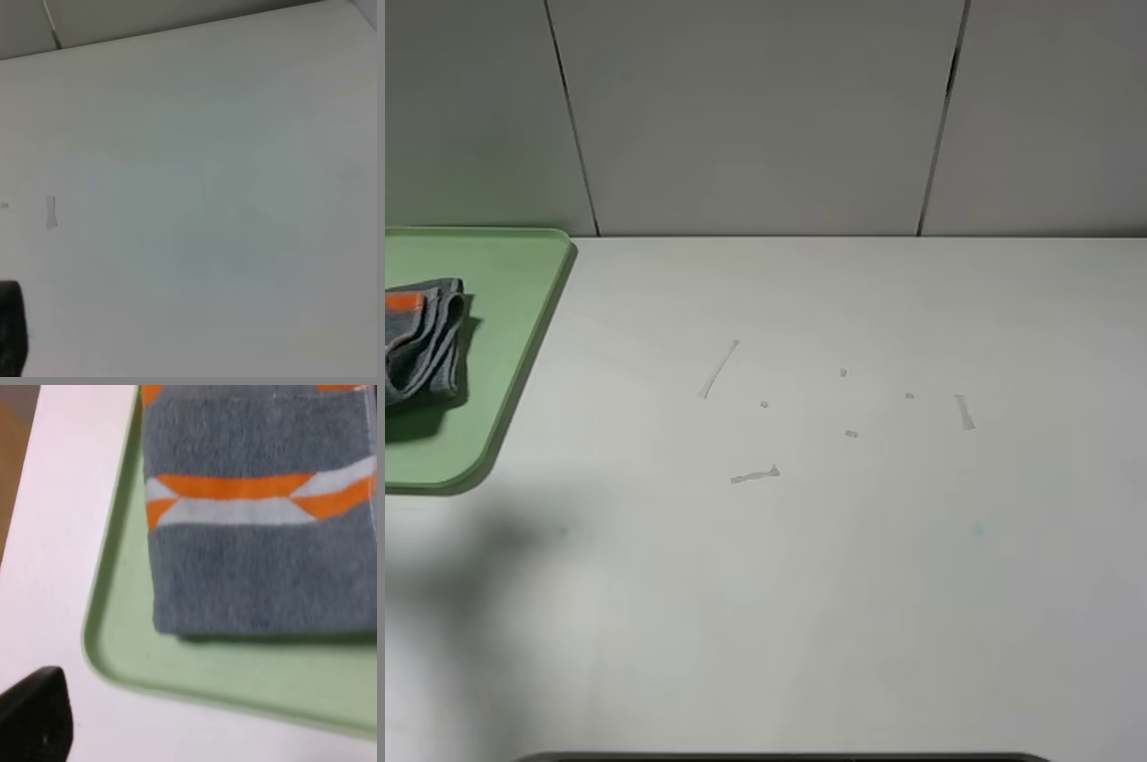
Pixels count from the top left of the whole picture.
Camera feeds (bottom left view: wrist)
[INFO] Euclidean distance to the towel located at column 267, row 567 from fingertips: 150 mm.
